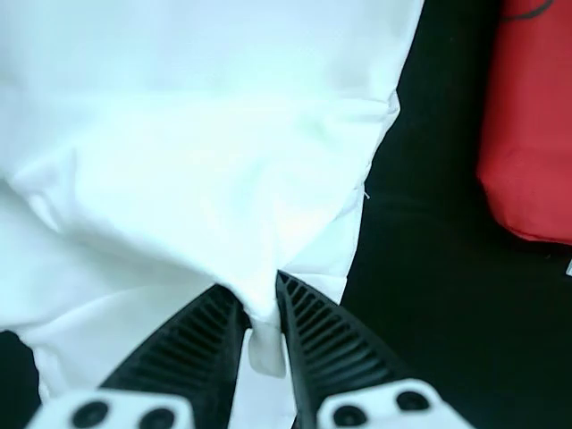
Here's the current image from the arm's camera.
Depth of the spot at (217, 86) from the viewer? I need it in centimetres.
16.3 cm.
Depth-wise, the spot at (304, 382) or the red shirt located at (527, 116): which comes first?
The spot at (304, 382).
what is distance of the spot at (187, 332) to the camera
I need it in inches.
3.9 in.
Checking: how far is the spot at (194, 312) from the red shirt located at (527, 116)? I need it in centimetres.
15.4 cm.
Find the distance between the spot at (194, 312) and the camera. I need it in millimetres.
107 mm.
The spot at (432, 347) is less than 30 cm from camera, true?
Yep.
